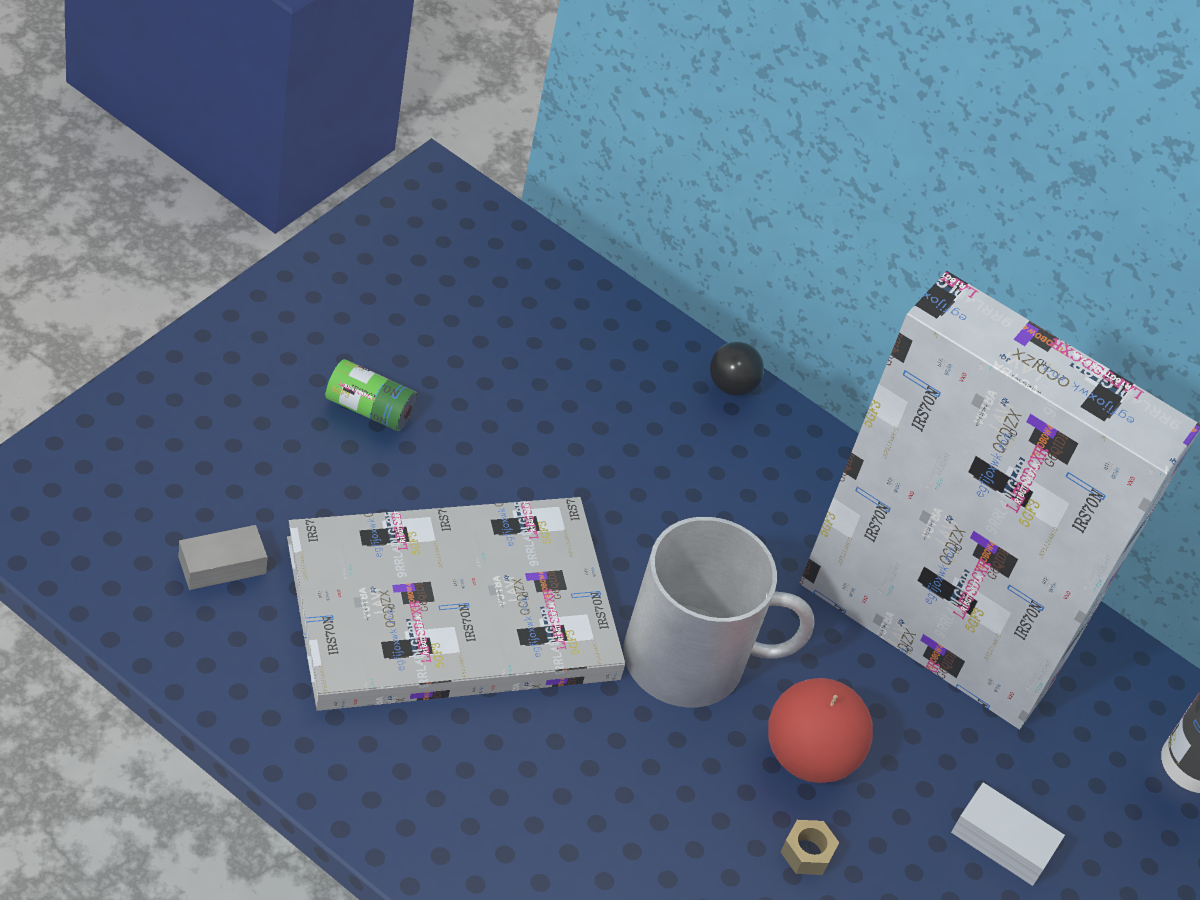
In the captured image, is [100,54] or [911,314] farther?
[100,54]

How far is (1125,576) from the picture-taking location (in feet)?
6.381

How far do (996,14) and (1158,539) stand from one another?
18.96 inches

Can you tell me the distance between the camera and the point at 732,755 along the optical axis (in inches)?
61.95

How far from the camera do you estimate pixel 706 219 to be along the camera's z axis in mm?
2026

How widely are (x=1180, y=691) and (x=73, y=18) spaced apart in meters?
1.995

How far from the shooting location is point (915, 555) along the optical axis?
1582 millimetres

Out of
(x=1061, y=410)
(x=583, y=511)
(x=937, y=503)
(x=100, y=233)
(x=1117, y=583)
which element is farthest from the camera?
(x=100, y=233)

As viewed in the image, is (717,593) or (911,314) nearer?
(911,314)

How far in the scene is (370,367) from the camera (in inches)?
68.60

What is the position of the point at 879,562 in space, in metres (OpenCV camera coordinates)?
(0.200, 0.080, 1.609)

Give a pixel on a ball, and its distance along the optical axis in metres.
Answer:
(737,368), 1.754 metres

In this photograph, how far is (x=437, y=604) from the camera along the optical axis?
1.588 m

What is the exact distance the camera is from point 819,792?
156.6 centimetres

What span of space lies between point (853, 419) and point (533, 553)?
517 mm

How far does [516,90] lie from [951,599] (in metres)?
1.919

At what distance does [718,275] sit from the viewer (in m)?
2.058

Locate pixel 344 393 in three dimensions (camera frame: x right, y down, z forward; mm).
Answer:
(-192, -42, 1691)

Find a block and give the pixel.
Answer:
(1007,833)
